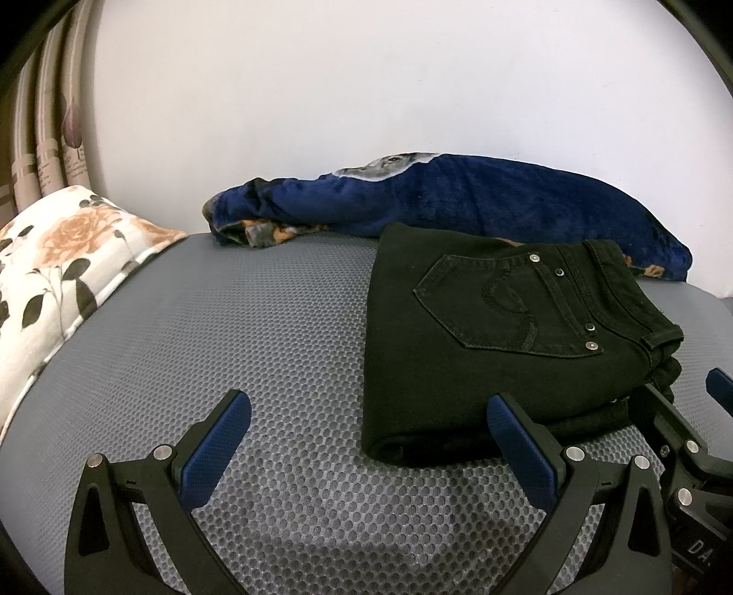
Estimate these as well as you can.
**Question:** From this vantage point, how far off is the point at (456, 205)? Answer in a sentence.
**Answer:** The point at (456, 205) has a depth from the camera of 0.289 metres.

**Question:** Distance from camera to the point at (363, 159) minus distance to the point at (272, 305): what is it? Answer in a sentence.
**Answer:** The range offset of the point at (363, 159) beyond the point at (272, 305) is 0.232 metres.

**Question:** How far is the point at (272, 305) to the point at (191, 170)? Reply in plain English.
**Answer:** Straight-line distance, the point at (272, 305) to the point at (191, 170): 0.495 metres.

**Question:** How far apart are the point at (255, 461) and the point at (363, 159) in real space, point to point? Answer in a sentence.
**Answer:** The actual distance between the point at (255, 461) and the point at (363, 159) is close to 0.508 metres.

**Question:** Check whether the distance from the camera to the point at (255, 461) is below 0.3 metres. (Y/N)
**Answer:** Y.

**Question:** What distance separates the point at (406, 82) from the point at (456, 205)? Answer in a sentence.
**Answer:** From the point at (406, 82) to the point at (456, 205) it is 0.310 metres.

**Question:** Report the depth value at the point at (406, 82). Answer in a sentence.
**Answer:** The camera is separated from the point at (406, 82) by 0.383 metres.

